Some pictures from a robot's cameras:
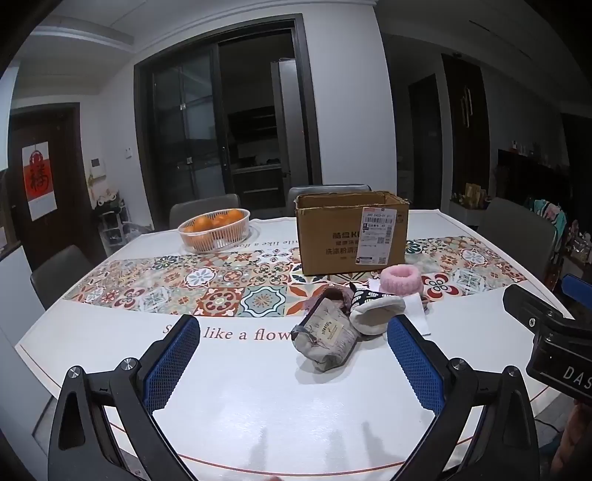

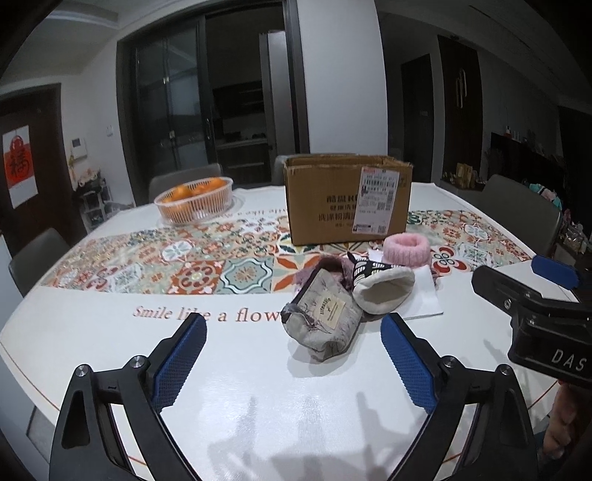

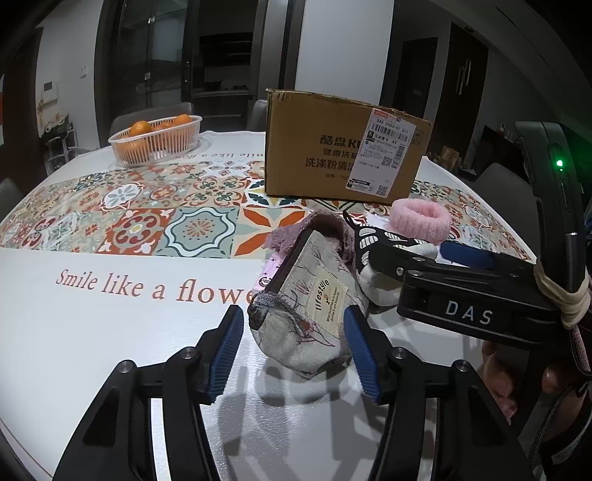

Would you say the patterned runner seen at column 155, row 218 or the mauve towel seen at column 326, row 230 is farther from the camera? patterned runner
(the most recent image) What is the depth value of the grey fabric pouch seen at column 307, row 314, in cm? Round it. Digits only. 12
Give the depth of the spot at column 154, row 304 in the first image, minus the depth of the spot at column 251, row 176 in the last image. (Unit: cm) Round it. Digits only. 7
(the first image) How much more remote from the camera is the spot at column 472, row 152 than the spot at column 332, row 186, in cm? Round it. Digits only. 102
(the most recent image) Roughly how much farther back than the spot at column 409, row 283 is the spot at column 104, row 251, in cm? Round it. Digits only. 12
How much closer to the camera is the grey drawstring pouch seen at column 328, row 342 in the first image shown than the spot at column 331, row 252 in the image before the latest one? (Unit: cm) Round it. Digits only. 15
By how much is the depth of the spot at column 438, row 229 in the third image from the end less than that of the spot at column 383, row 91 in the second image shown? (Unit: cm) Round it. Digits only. 58
